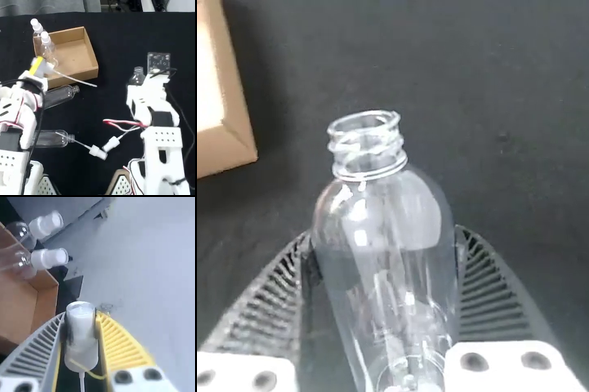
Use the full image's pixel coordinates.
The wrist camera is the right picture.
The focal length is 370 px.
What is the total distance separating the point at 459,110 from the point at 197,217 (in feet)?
0.607

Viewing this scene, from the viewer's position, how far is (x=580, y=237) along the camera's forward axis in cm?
22.1

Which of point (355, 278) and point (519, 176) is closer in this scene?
point (355, 278)

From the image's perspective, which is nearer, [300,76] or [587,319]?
[587,319]

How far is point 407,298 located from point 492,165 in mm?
145

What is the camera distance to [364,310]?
0.116m

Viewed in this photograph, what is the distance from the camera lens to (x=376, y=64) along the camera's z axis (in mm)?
264

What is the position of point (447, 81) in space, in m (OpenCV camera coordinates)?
(0.038, -0.080, 0.257)

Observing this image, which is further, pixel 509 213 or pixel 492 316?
pixel 509 213

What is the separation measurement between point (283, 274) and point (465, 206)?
145mm

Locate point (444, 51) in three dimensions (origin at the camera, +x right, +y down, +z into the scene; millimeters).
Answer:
(36, -103, 264)

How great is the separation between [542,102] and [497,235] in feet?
0.315

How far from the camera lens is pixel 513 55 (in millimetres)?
260

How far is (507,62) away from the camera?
0.258m

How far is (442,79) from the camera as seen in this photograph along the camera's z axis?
257 millimetres

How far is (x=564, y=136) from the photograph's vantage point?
0.240m

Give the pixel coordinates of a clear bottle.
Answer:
(381,245)

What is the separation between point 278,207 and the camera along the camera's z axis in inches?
9.31
